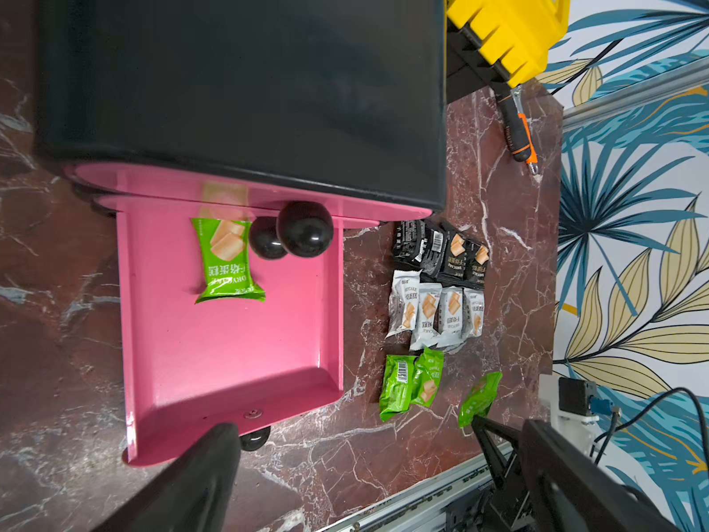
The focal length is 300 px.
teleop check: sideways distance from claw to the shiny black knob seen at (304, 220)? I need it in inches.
left by 1.5 in
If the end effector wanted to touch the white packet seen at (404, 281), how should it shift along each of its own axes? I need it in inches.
right by 1.3 in / down by 4.0 in / forward by 10.5 in
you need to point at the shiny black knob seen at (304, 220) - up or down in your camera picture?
up
